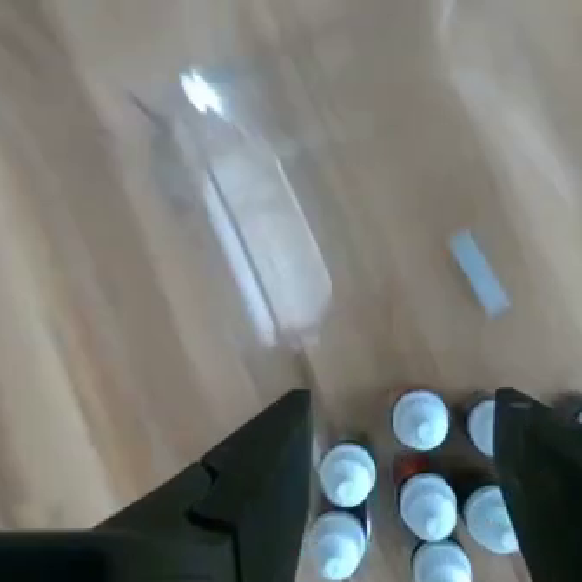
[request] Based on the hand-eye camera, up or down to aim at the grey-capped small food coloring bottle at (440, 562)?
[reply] Down, in the camera frame.
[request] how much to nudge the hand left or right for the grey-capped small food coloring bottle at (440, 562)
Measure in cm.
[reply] Best guess: 1.6 cm right.
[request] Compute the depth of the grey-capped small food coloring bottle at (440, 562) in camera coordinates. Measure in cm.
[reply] I'd estimate 18.0 cm.
